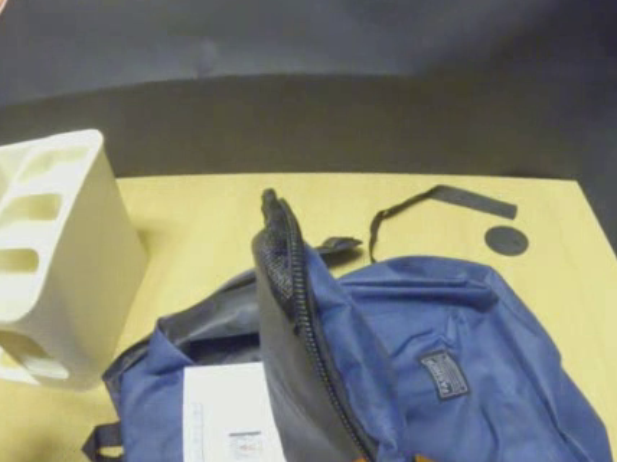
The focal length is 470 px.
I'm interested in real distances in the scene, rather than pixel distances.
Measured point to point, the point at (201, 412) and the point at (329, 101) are 17.6in apart.
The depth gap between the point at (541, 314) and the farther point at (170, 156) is 10.5in.
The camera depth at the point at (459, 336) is 15.5in.
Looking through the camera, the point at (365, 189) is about 26.5in away.
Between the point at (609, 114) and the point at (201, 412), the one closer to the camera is the point at (201, 412).
